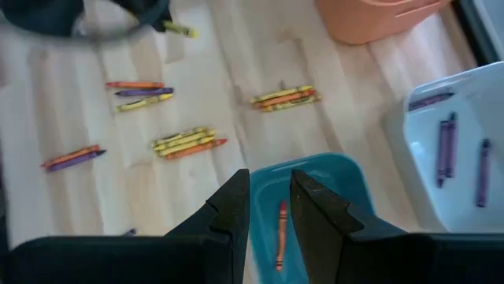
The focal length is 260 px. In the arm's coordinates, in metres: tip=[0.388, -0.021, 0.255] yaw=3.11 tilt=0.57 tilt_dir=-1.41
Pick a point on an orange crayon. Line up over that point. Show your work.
Orange crayon: pixel (281, 236)
Spot straight below the gripper: (279, 190)
Error right in the picture ≈ 0.001 m
Error up in the picture ≈ -0.060 m
Picture right, in the arm's axes = (cos(yaw), sin(yaw)) = (cos(3.11), sin(3.11)) = (-1.000, 0.032)
Picture up, in the arm's axes = (-sin(yaw), cos(yaw)) = (-0.032, -1.000)
Move = error right × picture right + error up × picture up = 0.001 × (-1.000, 0.032) + (-0.060) × (-0.032, -1.000) = (0.001, 0.060) m
Goal = tip + move = (0.388, -0.021) + (0.001, 0.060) = (0.389, 0.039) m
Length of the move = √(0.001² + 0.060²) = 0.060 m
Lined up before the move (within 0.02 m)? 0.060 ≥ 0.02, so no
